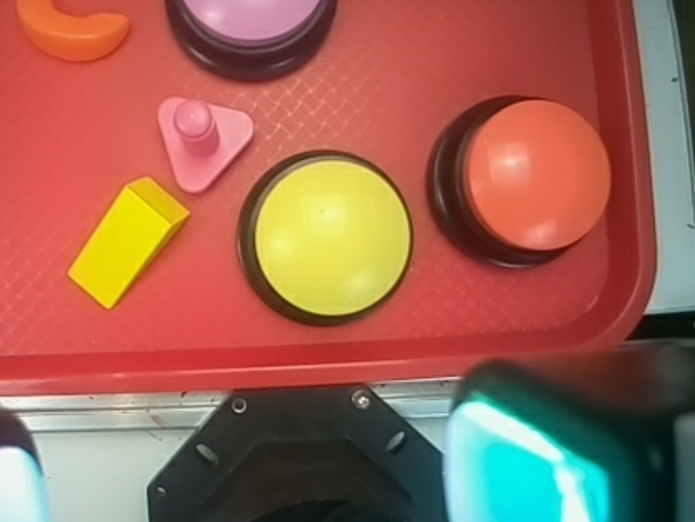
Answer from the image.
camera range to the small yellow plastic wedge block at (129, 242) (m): 0.248
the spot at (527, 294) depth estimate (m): 0.302
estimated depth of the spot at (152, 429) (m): 0.264
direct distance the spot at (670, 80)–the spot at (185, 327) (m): 0.311
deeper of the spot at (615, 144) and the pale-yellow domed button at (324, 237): spot at (615, 144)
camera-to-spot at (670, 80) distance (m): 0.337
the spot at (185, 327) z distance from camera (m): 0.268
